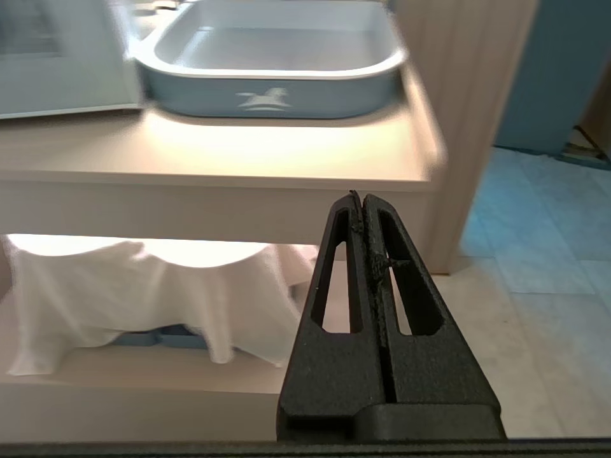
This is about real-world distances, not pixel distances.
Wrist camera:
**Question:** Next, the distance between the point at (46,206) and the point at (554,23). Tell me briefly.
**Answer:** About 1.940 m.

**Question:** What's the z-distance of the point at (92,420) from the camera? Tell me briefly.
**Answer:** I'd say 0.881 m.

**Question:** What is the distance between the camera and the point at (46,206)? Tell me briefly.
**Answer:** About 0.473 m from the camera.

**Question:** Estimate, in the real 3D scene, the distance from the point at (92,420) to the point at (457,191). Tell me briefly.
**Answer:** I'd say 1.079 m.

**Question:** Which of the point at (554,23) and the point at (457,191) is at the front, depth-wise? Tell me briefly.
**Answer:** The point at (457,191).

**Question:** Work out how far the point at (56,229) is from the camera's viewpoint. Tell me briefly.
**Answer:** Depth: 0.500 m.

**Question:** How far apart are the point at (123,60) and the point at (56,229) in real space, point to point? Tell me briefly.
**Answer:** Estimated: 0.209 m.

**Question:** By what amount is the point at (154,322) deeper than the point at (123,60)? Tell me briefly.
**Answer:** 0.302 m, approximately.

